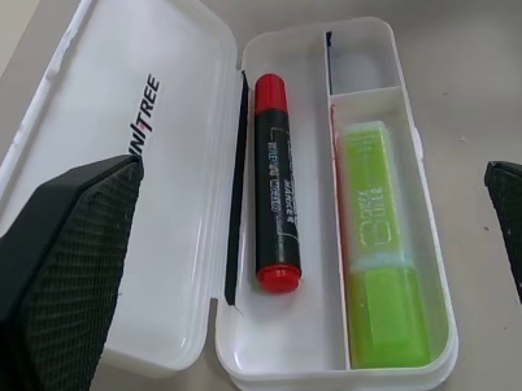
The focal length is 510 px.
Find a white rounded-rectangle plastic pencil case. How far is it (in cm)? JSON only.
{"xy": [165, 101], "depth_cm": 25.0}
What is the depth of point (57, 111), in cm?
19.8
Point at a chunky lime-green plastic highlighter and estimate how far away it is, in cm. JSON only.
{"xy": [382, 242], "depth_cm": 21.4}
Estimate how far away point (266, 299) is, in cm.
21.6
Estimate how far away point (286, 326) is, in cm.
20.6
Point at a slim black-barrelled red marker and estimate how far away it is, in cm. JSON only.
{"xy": [277, 183], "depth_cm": 24.1}
